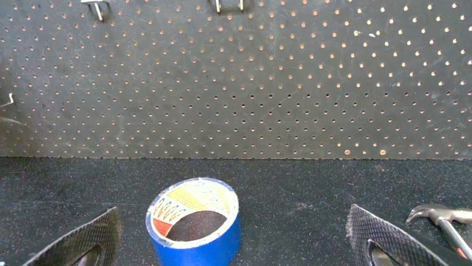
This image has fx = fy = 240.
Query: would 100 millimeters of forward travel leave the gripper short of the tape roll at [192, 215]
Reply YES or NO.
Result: YES
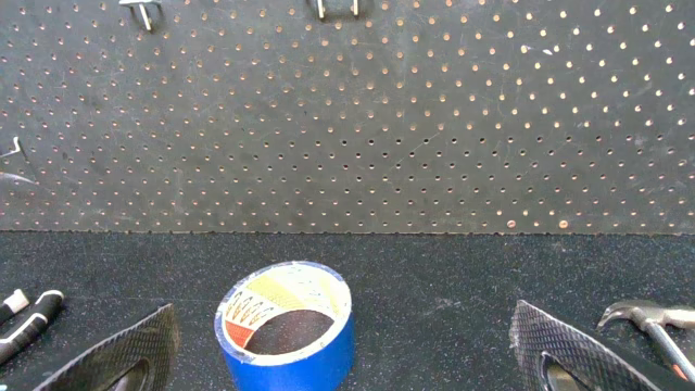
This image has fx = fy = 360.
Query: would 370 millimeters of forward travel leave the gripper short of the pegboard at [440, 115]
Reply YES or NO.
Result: NO
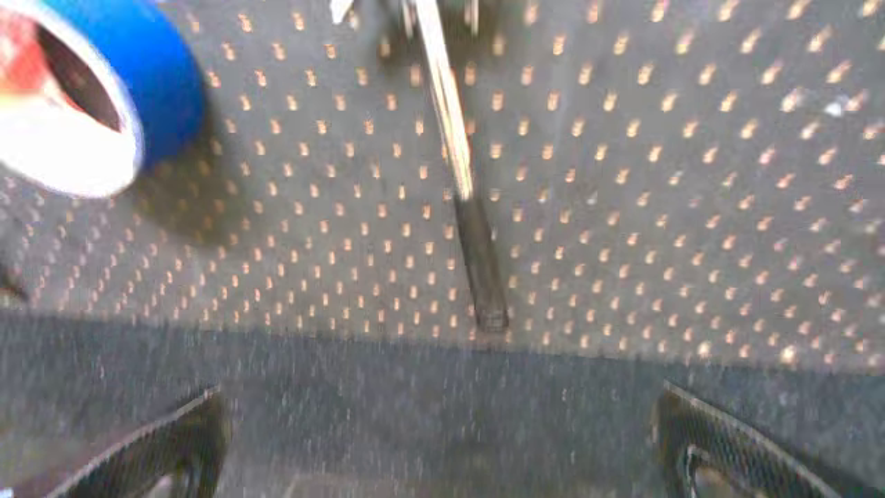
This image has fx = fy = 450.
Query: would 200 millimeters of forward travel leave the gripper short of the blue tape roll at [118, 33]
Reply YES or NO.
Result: NO
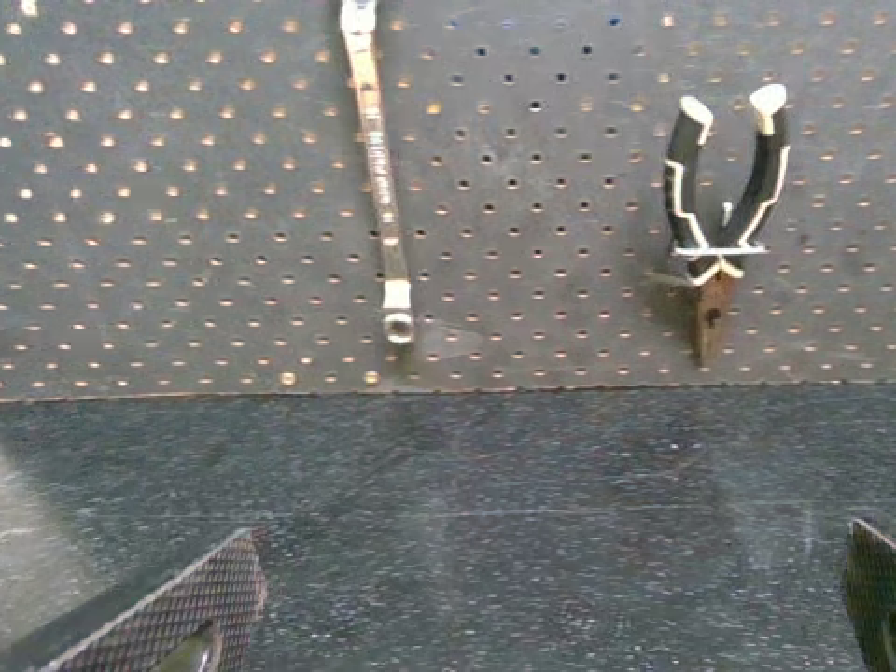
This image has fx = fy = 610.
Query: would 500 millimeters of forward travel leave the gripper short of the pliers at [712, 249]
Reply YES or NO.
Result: NO
